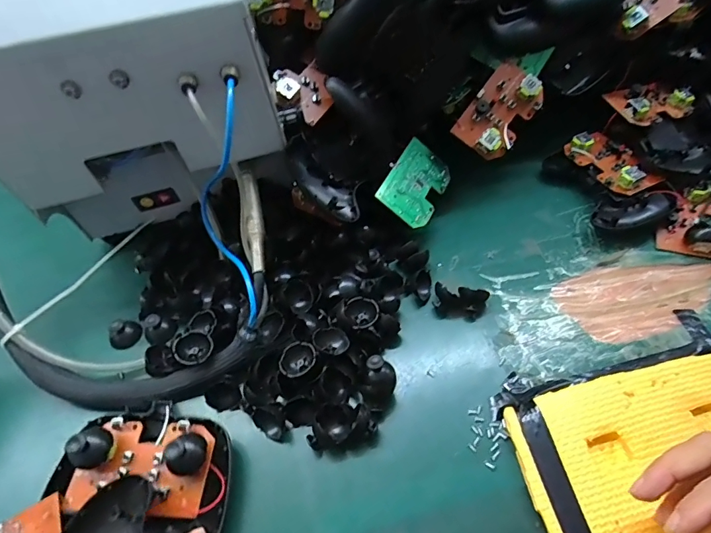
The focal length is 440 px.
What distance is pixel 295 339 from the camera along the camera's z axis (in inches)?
13.50

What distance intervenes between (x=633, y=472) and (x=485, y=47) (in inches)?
15.18

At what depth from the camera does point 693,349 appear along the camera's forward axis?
32.7 cm

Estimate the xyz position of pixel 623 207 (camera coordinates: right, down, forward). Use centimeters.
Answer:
(26.1, -5.7, 40.7)

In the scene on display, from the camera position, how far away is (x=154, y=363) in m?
0.36

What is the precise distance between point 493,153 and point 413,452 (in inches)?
11.16

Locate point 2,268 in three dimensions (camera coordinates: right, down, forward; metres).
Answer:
(-0.375, 0.002, 0.494)

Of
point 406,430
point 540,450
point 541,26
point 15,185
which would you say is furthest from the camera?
point 541,26

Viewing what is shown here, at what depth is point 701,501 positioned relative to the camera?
19.8 cm

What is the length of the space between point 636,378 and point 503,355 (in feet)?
0.31

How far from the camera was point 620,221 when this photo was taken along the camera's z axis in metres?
0.40

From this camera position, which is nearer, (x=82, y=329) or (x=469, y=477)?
(x=469, y=477)

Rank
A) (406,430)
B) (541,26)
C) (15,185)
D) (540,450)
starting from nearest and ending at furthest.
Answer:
(540,450) → (406,430) → (15,185) → (541,26)

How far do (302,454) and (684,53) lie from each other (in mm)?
537

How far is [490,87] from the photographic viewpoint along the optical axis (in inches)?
16.44

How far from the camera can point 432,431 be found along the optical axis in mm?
317

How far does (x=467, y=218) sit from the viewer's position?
0.44 meters

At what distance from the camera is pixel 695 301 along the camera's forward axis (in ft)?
1.15

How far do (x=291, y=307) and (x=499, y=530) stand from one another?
215mm

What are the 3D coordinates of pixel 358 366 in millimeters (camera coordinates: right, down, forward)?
(3, 76, 330)

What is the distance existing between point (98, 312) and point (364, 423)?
0.29 m

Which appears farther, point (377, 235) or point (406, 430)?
point (377, 235)

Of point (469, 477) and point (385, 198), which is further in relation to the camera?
point (385, 198)
